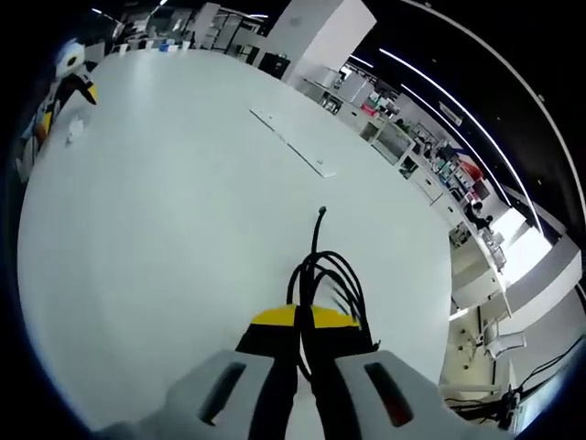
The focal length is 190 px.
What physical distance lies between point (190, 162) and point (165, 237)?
0.436ft

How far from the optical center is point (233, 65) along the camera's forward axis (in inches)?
34.56

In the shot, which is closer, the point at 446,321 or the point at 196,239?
the point at 196,239

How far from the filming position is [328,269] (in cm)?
23.8

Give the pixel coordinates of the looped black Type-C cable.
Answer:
[322, 270]

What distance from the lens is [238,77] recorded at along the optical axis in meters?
0.68

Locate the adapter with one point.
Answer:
[75,128]

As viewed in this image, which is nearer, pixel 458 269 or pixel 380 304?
pixel 380 304

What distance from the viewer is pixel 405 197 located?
622mm

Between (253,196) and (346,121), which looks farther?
(346,121)

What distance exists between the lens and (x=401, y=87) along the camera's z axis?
14.230 ft

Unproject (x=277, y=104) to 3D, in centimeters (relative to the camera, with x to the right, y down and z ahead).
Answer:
(-9.4, -42.0, 60.4)

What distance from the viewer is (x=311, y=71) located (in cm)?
222.6

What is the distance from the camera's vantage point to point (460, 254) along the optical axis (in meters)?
2.05

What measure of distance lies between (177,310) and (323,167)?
1.277ft

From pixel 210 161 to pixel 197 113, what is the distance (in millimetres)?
190

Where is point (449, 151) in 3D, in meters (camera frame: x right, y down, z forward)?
(3.888, -1.820, 3.816)

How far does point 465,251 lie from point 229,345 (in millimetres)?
3033

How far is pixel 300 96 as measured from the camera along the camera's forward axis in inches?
34.88
